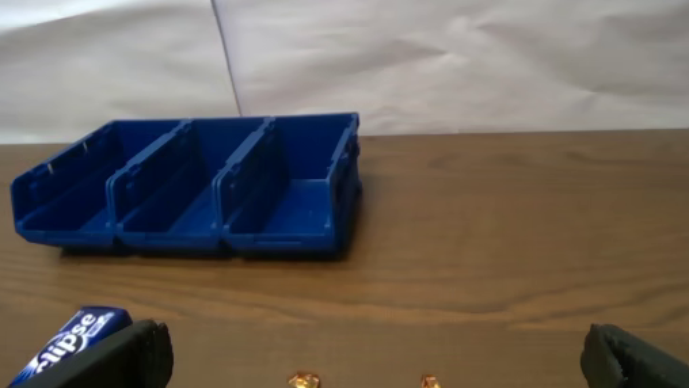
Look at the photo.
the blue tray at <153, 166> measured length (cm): 31.7
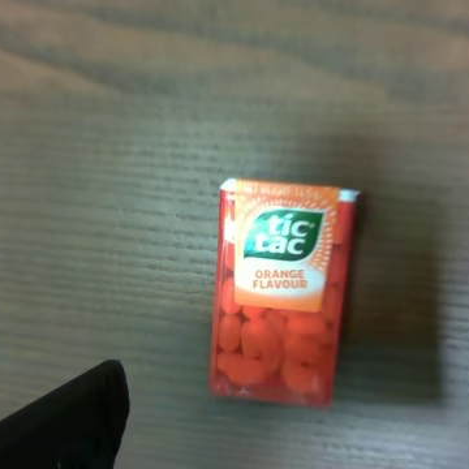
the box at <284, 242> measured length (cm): 6.3
